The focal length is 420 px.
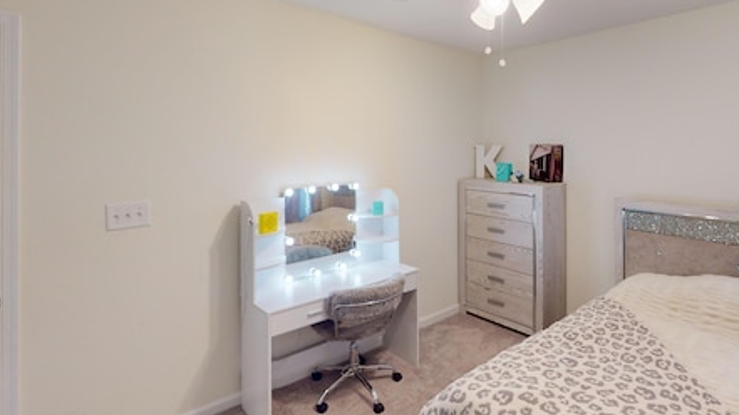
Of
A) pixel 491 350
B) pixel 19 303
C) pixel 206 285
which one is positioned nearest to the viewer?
pixel 19 303

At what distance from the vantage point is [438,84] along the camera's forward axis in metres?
3.44

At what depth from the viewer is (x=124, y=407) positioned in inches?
88.3

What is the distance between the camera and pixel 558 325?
1.94 meters

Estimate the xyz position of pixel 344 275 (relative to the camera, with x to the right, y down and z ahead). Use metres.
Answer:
(-0.15, 0.45, 2.83)

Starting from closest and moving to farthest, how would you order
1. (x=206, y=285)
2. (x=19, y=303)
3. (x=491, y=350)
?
(x=19, y=303), (x=206, y=285), (x=491, y=350)

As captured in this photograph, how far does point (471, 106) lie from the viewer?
12.2 ft

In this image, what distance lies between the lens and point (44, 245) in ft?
6.59

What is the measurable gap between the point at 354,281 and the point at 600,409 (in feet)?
5.32

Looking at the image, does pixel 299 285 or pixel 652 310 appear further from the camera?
pixel 299 285

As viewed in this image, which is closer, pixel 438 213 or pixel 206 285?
pixel 206 285

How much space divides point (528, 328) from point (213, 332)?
88.7 inches

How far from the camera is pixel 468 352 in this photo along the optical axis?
10.0 ft

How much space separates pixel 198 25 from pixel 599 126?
8.96ft

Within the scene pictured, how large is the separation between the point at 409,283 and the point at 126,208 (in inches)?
65.3

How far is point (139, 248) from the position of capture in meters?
2.24

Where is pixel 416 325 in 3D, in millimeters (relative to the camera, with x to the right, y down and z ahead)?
(339, 809, 2872)

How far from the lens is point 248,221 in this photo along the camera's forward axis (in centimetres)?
242

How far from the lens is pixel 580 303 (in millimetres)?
3150

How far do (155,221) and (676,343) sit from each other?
2555 millimetres

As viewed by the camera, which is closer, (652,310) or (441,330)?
(652,310)

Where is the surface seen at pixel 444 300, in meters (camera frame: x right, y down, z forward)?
(0.68, 0.82, 3.65)

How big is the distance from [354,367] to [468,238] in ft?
5.09
